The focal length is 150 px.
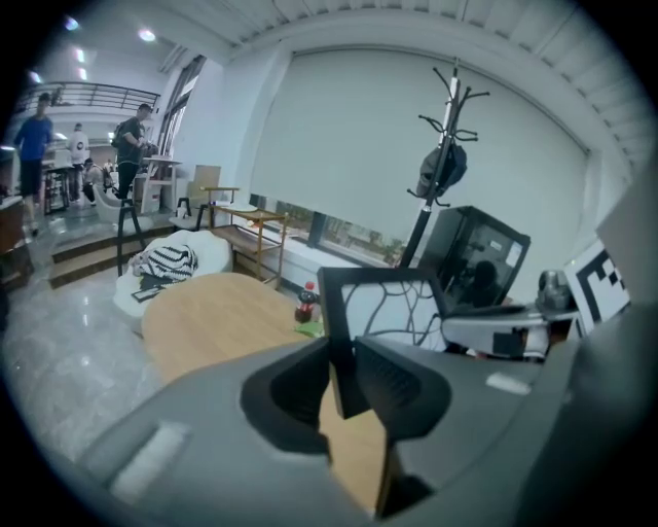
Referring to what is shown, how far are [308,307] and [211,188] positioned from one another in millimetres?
1182

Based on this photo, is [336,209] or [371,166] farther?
[336,209]

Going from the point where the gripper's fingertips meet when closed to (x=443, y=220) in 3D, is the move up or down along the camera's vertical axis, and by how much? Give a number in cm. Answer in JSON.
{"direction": "up", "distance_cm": 26.7}

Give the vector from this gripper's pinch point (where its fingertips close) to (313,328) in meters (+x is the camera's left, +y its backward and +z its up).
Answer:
(0.079, -0.350, -0.161)

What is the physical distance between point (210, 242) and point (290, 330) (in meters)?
0.902

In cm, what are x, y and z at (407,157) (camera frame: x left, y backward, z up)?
(-52.0, -94.9, 74.2)

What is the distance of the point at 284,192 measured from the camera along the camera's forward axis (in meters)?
1.336

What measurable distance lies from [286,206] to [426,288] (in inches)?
64.47

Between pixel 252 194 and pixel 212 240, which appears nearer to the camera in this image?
pixel 212 240

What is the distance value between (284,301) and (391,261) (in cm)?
104.3

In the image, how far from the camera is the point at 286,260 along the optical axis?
1.269 metres

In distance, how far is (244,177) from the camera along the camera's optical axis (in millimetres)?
1320

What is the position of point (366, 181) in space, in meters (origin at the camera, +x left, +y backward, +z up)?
(-0.233, -1.095, 0.597)

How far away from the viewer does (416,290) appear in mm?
143

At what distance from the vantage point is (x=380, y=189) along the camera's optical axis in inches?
42.54

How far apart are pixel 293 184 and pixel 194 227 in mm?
920

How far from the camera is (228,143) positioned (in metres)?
1.172

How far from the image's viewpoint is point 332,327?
0.333 ft

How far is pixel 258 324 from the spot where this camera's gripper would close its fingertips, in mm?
445

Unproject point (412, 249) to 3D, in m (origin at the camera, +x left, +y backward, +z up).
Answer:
(-0.353, -0.670, 0.050)

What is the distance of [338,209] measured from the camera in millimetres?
1226

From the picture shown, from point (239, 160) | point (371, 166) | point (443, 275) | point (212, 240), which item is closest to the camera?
point (443, 275)

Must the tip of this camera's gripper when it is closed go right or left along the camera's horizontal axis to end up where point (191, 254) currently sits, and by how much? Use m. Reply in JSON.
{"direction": "left", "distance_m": 0.922}

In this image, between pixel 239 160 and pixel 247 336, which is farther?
pixel 239 160

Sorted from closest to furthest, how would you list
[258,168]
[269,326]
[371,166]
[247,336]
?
[247,336] → [269,326] → [371,166] → [258,168]

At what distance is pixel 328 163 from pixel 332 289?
1.311m

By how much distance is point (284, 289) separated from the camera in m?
1.335
